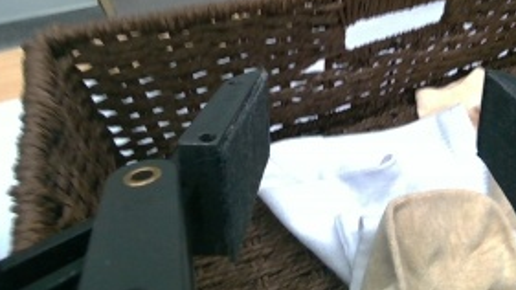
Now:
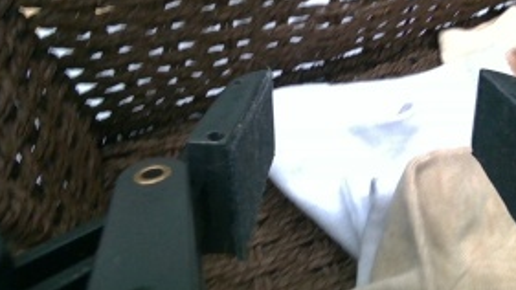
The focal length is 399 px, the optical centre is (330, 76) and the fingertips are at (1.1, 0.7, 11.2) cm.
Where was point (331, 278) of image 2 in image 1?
out of view
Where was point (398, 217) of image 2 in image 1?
[380, 246]
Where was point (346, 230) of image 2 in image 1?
[339, 259]
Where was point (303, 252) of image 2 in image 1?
[303, 281]
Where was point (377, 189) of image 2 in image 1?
[364, 225]
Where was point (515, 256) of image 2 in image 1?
[471, 277]
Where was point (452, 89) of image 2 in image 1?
[427, 140]
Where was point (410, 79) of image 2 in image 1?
[391, 132]
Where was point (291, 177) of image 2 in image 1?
[292, 214]
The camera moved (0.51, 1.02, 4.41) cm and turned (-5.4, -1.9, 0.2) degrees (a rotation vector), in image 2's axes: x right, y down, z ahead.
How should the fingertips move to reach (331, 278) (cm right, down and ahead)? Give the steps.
In image 1: out of view, so can't triangulate
Depth by eye ≈ 17.1 cm
Right of the camera = (x − centre x) × depth ÷ focal length = (331 − 330) × 17.1 ÷ 399 = 0.0 cm
Down from the camera = (y − centre y) × depth ÷ focal length = (278 − 76) × 17.1 ÷ 399 = 8.7 cm
Offset = (right, down, depth) − fingertips = (0.0, 8.7, 17.1) − (1.1, 0.7, 11.2) = (-1.1, 8.0, 5.9) cm
Between the fingers? no
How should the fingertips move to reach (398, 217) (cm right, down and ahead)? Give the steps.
In image 1: (380, 246)
Lens distortion: small
With the camera's turn undone = (380, 246) rotated by (5.4, 1.9, -0.2) degrees = (392, 204)
Disparity in y = 204 − 217 = -13 px
Pixels from centre = 204 − 76 = 128 px
Depth = (focal length × move down − pixels from centre × move ahead) ÷ disparity = (399 × 1.02 − 128 × 4.41) ÷ (-13) = (406.98 − 564.48) ÷ (-13) = -157.5 ÷ (-13) = 12.1 cm
Right of the camera = (x − centre x) × depth ÷ focal length = (398 − 330) × 12.1 ÷ 399 = 2.1 cm
Down from the camera = (y − centre y) × depth ÷ focal length = (217 − 76) × 12.1 ÷ 399 = 4.3 cm
Offset = (right, down, depth) − fingertips = (2.1, 4.3, 12.1) − (1.1, 0.7, 11.2) = (1.0, 3.6, 0.9) cm
Between the fingers? no
